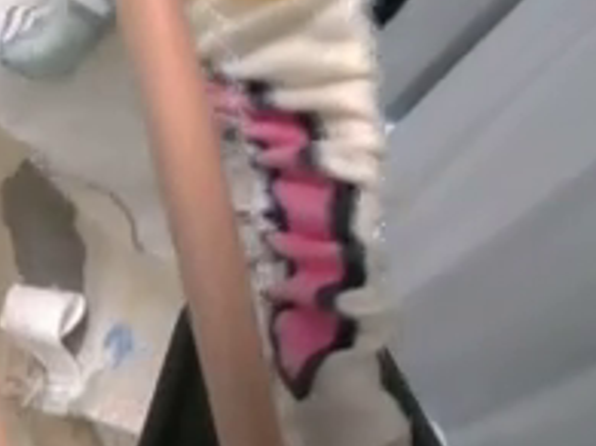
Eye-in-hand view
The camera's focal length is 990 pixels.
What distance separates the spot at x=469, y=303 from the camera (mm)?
1139 mm, roughly.

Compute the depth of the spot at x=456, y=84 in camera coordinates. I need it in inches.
Around 47.7 in.

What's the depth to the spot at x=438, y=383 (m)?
The spot at x=438, y=383 sits about 1.199 m away.

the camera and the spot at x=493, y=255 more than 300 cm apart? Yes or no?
No.

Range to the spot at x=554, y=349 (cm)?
The depth is 104.8 cm.

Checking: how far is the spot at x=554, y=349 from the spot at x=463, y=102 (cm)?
That's roughly 32.1 cm.

